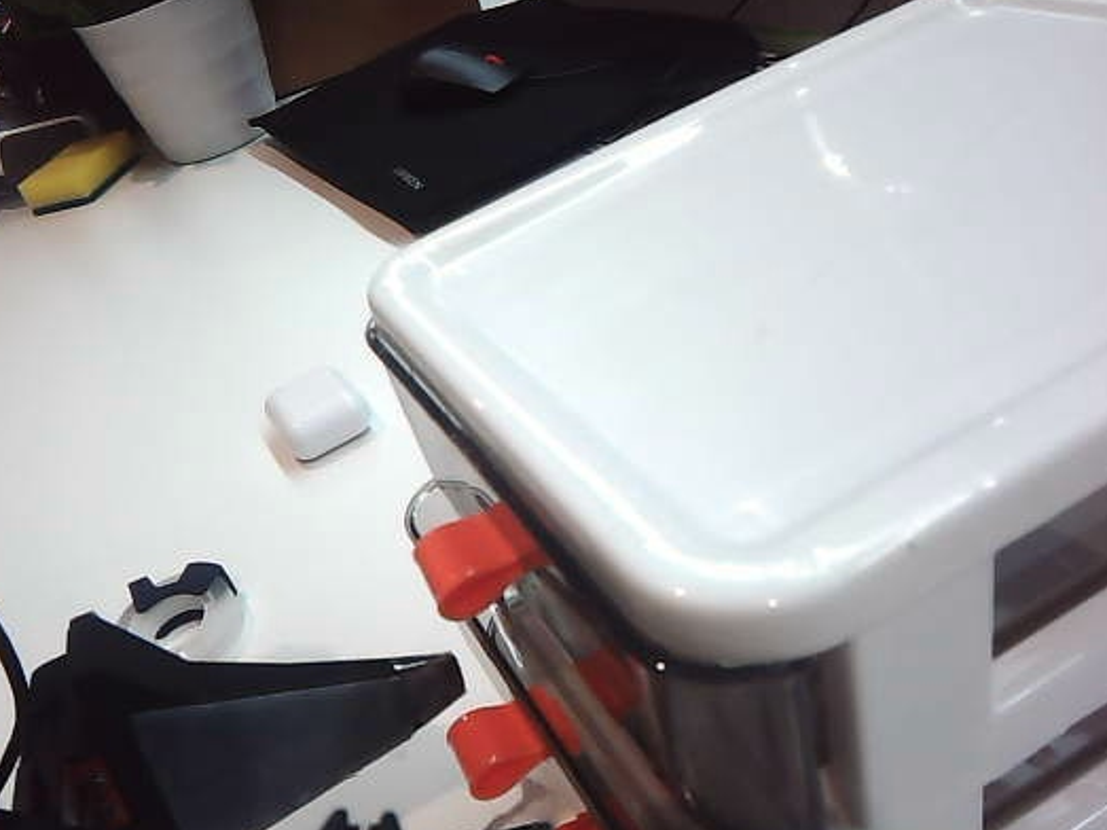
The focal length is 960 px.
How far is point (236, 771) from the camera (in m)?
0.207
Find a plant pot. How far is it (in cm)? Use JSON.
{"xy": [183, 58], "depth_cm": 83.7}
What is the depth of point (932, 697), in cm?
12.1
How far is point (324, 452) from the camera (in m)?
0.449
